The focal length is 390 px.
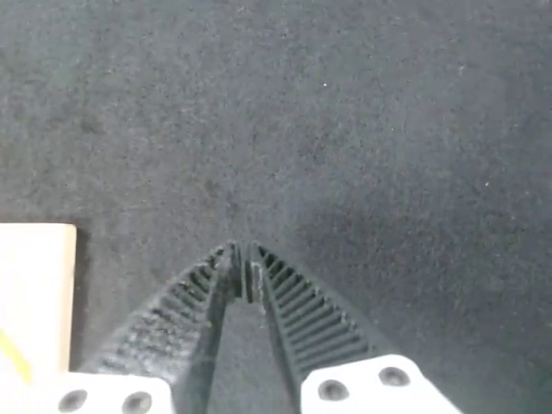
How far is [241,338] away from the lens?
0.521 ft

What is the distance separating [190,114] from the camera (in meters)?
0.17

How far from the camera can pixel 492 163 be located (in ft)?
0.53

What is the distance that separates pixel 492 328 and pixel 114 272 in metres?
0.15

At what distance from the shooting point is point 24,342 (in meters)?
0.16

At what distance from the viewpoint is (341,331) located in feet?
0.29

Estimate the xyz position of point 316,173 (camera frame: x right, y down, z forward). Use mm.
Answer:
(19, -11, 164)

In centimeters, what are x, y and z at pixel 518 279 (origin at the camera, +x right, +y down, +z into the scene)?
(9.8, 3.1, 15.5)

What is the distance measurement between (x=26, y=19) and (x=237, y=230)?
0.14m

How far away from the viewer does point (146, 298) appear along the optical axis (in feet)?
0.53

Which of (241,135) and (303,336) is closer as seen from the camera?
(303,336)

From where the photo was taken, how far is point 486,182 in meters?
0.16

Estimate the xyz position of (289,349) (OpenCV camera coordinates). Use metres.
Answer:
(0.004, 0.033, 0.086)

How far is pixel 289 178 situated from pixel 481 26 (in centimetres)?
10.4

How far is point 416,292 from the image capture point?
157mm

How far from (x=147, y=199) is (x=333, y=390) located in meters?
0.12

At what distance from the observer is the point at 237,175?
6.51 inches

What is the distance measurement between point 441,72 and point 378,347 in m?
0.13

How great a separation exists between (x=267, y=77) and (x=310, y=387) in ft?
0.43

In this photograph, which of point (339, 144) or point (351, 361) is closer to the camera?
point (351, 361)
